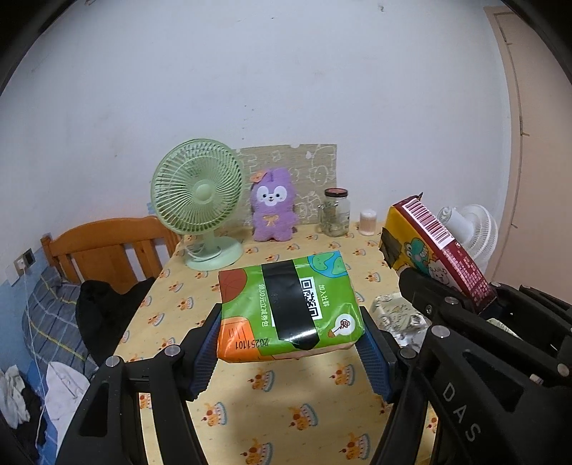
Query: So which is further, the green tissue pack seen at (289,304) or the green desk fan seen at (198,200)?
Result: The green desk fan
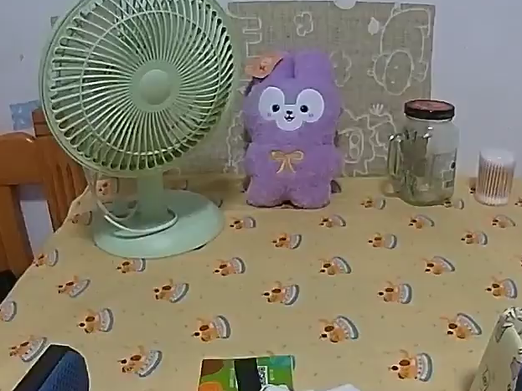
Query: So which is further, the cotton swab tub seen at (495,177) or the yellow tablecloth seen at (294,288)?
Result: The cotton swab tub
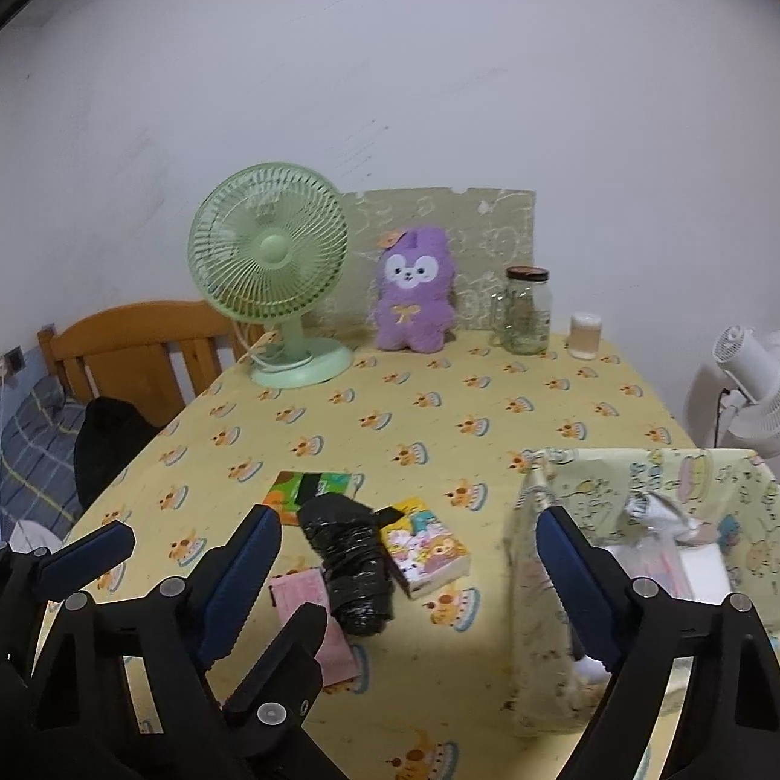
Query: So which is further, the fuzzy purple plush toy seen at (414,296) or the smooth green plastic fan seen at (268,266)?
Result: The fuzzy purple plush toy
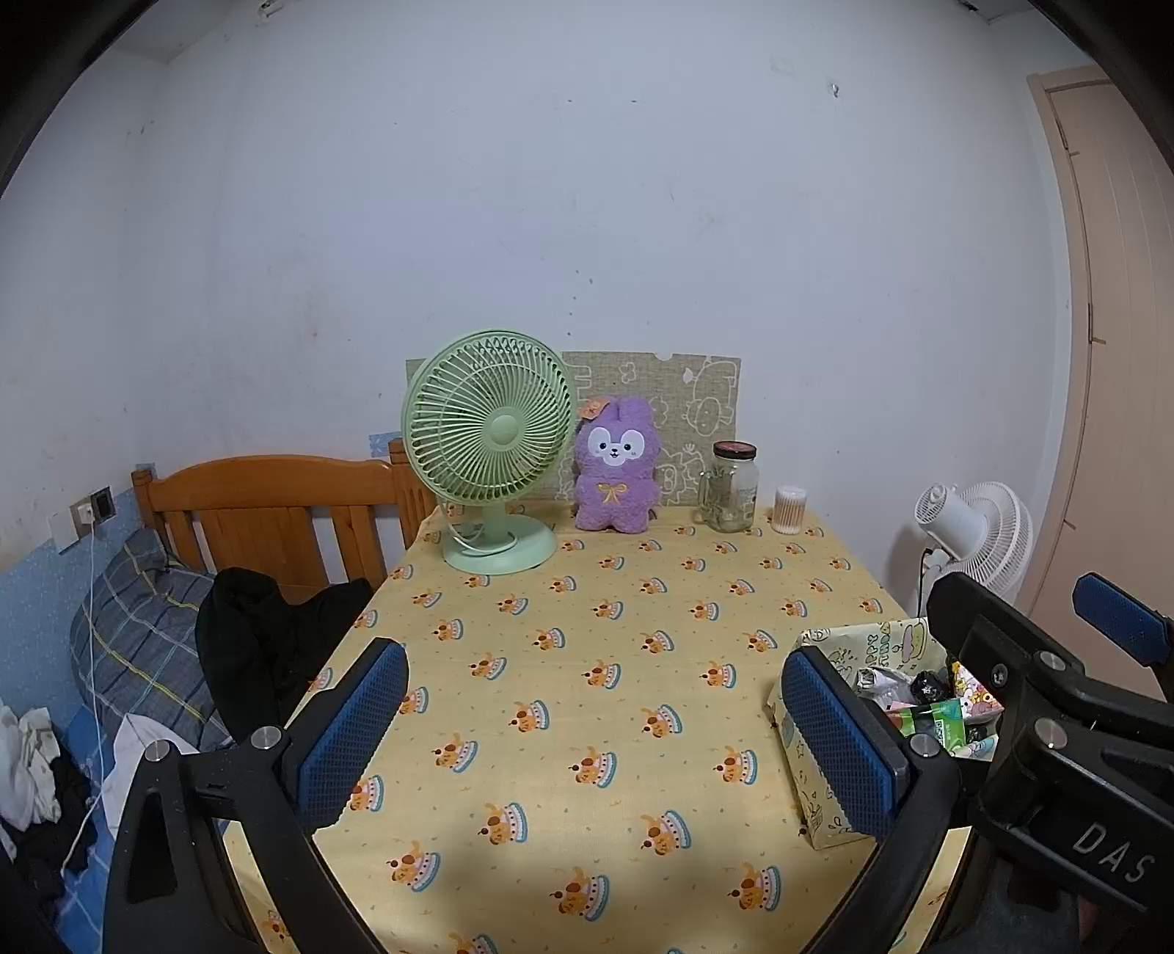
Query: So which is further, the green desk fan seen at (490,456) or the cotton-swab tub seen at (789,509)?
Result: The cotton-swab tub
